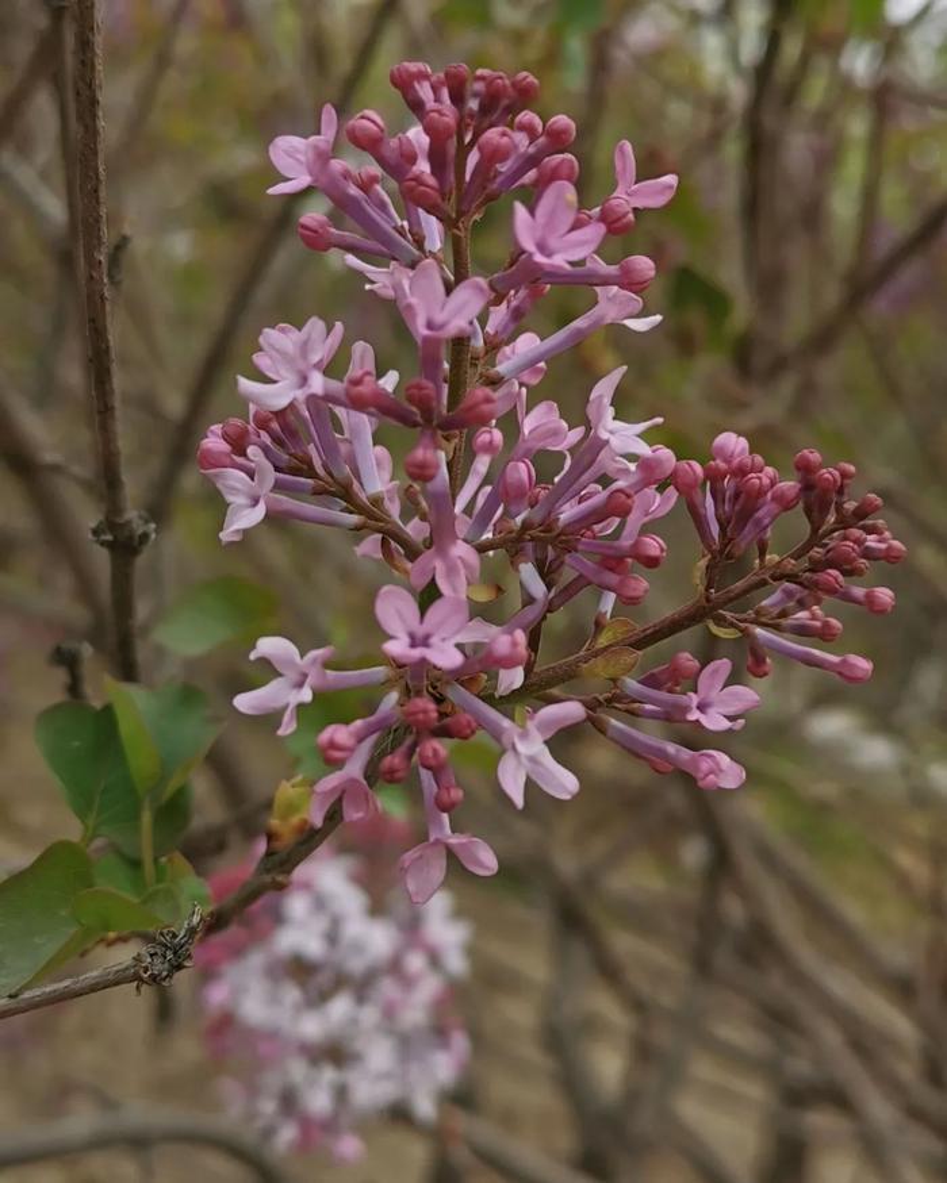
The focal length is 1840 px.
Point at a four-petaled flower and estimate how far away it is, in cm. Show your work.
Pixel: (700, 701)
Edges: (622, 688), (758, 701)
Apparent span = sqrt((758 - 622)^2 + (701 - 688)^2) = 137 px
Real span ≈ 1.9 cm
Distance = focal length * real span / apparent span = 1840 * 1.9 / 137 = 25.5 cm
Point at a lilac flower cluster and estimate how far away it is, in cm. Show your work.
Pixel: (510, 475)
Edges: (395, 69), (652, 765)
Apparent span = sqrt((652 - 395)^2 + (765 - 69)^2) = 742 px
Real span ≈ 10.1 cm
Distance = focal length * real span / apparent span = 1840 * 10.1 / 742 = 25.0 cm
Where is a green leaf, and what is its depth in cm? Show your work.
Pixel: (80, 755)
Edges: (71, 703), (94, 836)
Apparent span = sqrt((94 - 71)^2 + (836 - 703)^2) = 135 px
Real span ≈ 2.2 cm
Distance = focal length * real span / apparent span = 1840 * 2.2 / 135 = 30.0 cm
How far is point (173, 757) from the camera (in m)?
0.302
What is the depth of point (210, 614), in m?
0.346
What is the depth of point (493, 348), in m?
0.253
